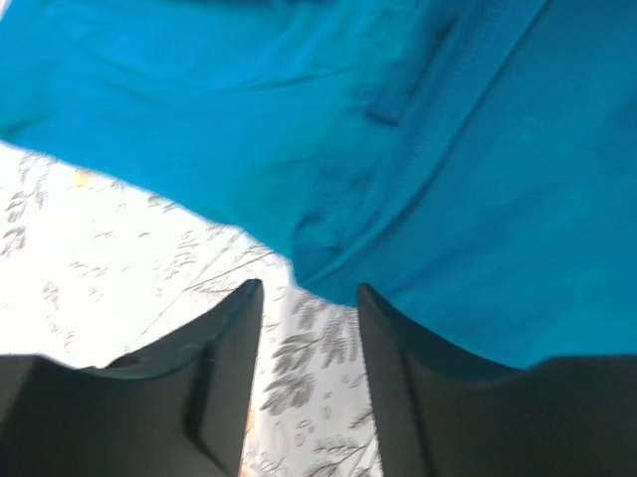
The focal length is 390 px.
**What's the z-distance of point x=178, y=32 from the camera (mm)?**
192 millimetres

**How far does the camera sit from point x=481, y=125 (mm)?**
148 millimetres

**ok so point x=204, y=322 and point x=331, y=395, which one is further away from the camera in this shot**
Point x=331, y=395

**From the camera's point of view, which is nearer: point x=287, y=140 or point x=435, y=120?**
Point x=435, y=120

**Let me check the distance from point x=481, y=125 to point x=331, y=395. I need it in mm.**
137 millimetres

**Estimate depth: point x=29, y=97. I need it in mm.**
223 millimetres

